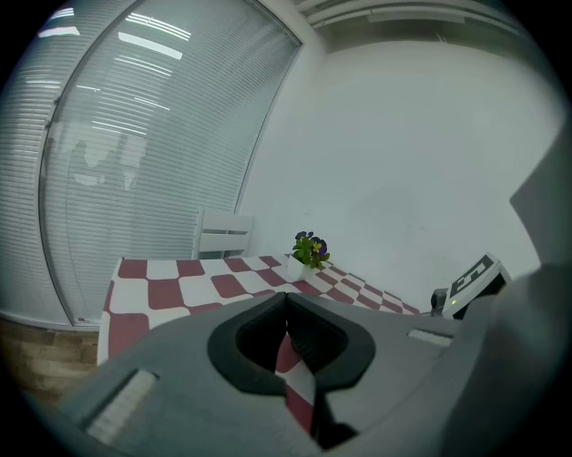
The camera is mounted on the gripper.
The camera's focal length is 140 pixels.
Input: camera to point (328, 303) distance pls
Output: 3.4 in
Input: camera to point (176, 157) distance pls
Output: 19.8 in
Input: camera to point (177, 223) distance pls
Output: 23.9 in
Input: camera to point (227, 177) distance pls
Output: 28.6 in
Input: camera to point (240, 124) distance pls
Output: 25.6 in
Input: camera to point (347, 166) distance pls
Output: 26.3 in
